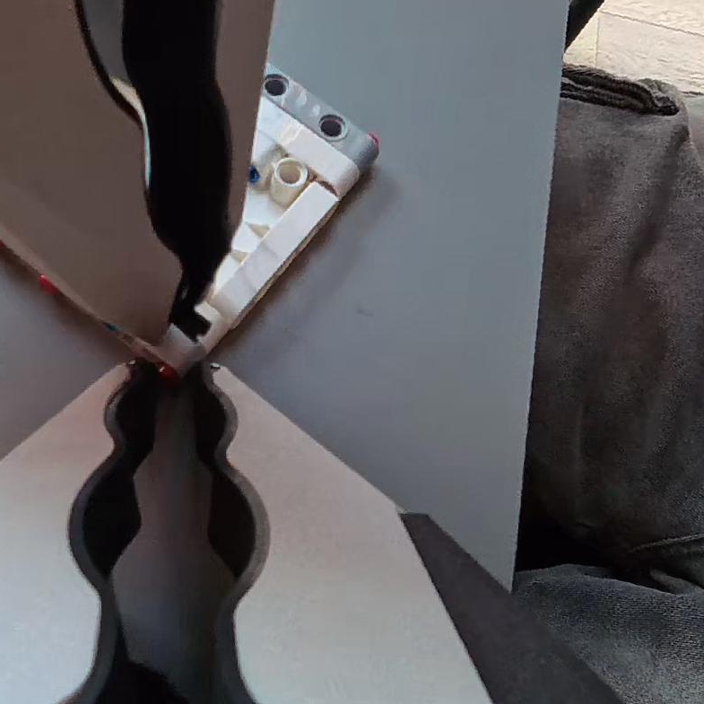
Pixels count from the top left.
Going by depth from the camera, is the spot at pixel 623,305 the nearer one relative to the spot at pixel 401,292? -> no
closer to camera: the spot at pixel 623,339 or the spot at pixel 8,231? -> Of the spot at pixel 623,339 and the spot at pixel 8,231, the one in front from the camera's view is the spot at pixel 8,231.
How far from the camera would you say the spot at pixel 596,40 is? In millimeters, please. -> Along the camera's viewing axis, the spot at pixel 596,40 is 1305 millimeters out.
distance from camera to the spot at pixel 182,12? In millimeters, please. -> From where the picture was taken, the spot at pixel 182,12 is about 99 millimeters away.
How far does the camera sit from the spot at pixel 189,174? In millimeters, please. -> The distance from the camera to the spot at pixel 189,174 is 116 millimeters.
